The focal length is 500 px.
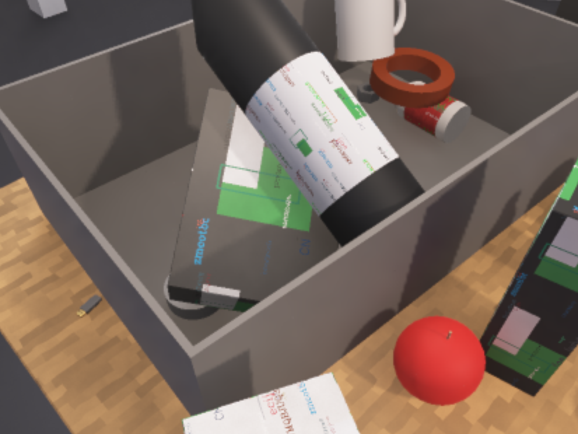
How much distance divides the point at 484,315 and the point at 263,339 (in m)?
0.285

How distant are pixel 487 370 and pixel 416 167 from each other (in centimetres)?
31.0

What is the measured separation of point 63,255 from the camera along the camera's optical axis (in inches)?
23.16

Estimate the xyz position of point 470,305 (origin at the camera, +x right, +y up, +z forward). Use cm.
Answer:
(19.6, -9.7, 53.8)

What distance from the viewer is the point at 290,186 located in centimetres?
49.3

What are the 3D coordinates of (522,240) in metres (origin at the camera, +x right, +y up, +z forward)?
(0.280, -0.029, 0.607)

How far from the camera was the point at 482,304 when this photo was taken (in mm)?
539

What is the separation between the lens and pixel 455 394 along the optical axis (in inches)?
16.38

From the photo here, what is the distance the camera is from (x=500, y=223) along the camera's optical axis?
1.933 feet

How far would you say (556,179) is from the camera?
0.644m

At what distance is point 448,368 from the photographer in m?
0.411

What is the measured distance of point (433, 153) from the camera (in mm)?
722
